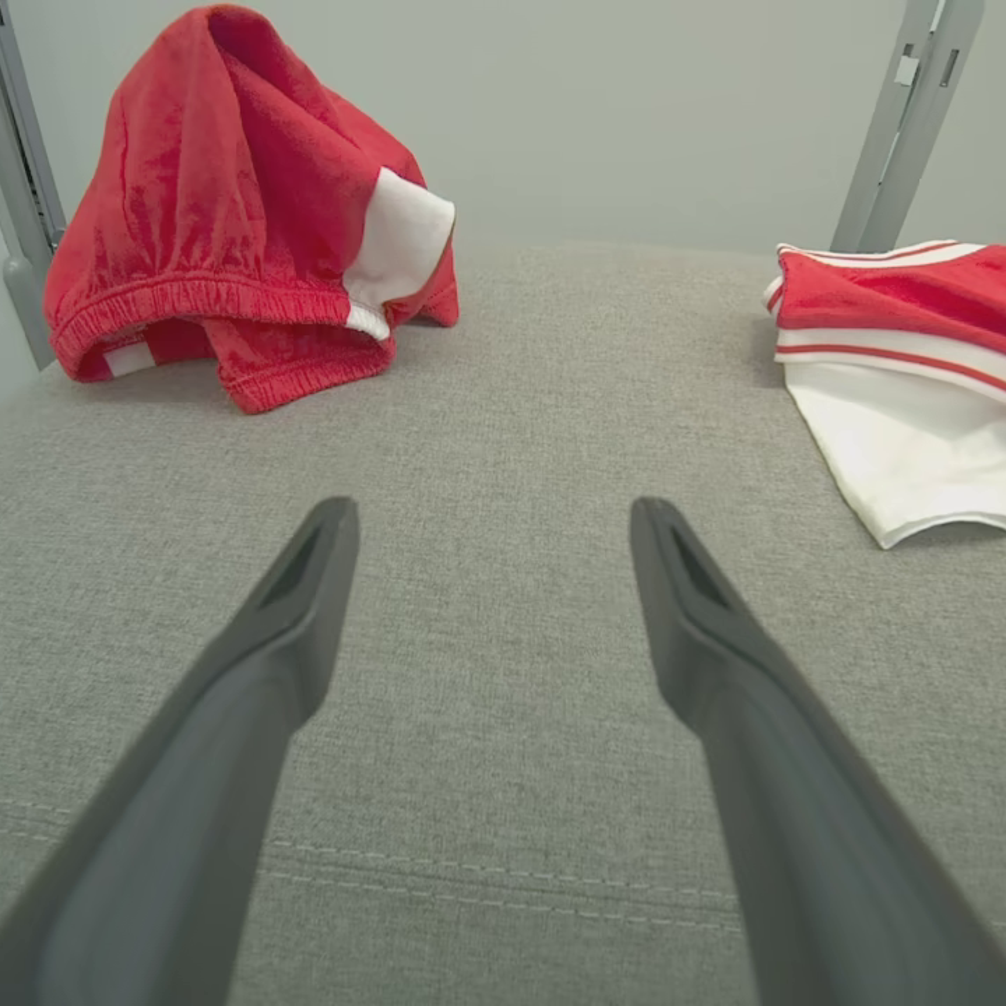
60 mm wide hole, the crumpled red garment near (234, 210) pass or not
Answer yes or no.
no
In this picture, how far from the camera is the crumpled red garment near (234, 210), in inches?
10.6 in
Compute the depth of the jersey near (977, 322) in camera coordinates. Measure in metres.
0.289 m
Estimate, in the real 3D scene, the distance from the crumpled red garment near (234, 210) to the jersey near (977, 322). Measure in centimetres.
31.5 cm
